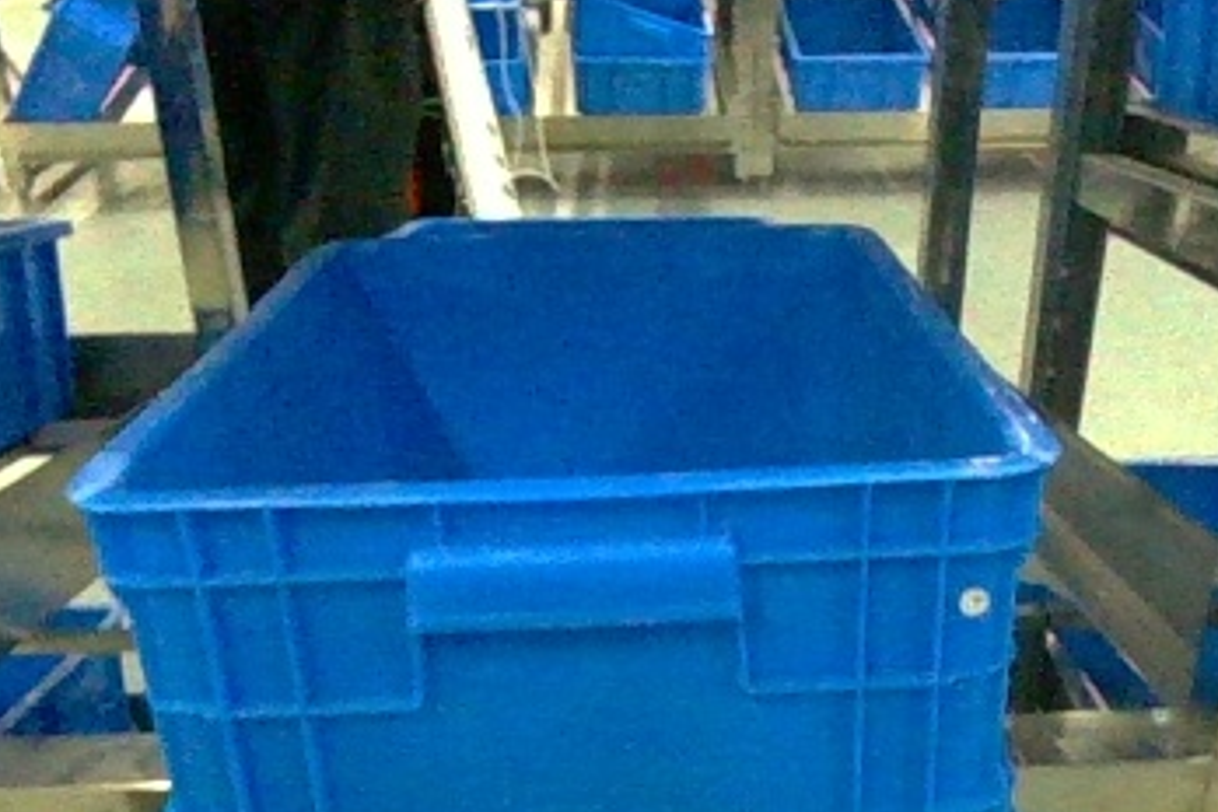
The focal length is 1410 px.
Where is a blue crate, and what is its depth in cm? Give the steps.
Position in the image: (526, 537)
Endpoints: (111, 579), (1033, 530)
Size in pixels = √((1033 − 111)² + (579 − 530)²) = 923 px
Real size ≈ 30.2 cm
Depth = focal length × real size ÷ size in pixels = 1410 × 30.2 ÷ 923 = 46.1 cm
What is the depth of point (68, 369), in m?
1.245
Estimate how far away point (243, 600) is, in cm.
45.7
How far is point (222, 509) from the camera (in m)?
0.440
